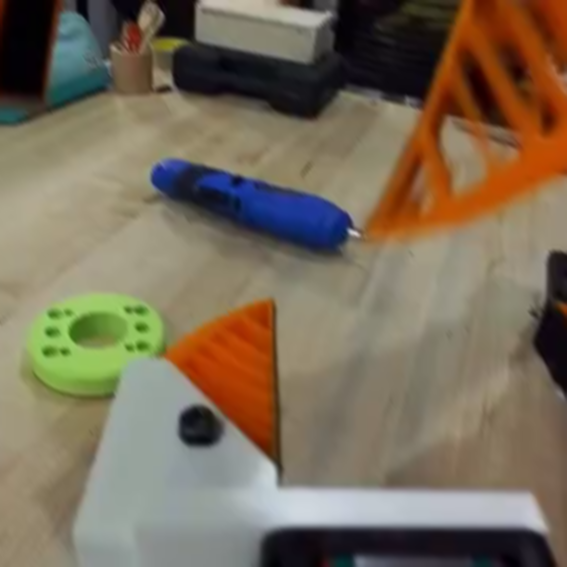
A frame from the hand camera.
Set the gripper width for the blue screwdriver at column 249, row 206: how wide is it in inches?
1.8 inches.
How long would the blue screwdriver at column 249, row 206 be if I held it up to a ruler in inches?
8.5 inches.
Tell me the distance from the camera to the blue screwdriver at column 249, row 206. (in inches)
21.2 inches.
